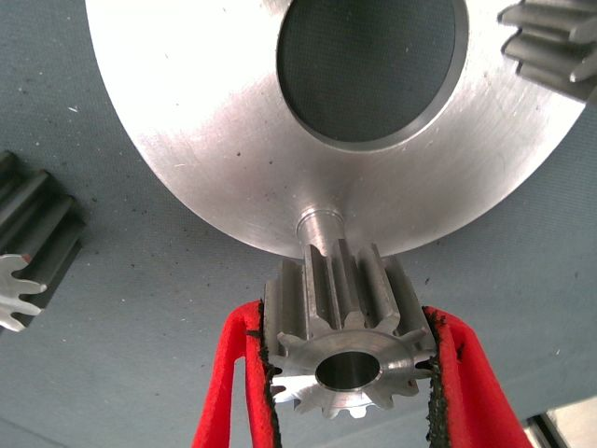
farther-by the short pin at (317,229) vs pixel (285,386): 3.0 centimetres
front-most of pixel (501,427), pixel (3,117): pixel (501,427)
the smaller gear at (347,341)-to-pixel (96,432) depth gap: 12.4 centimetres
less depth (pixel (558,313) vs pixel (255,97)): pixel (255,97)
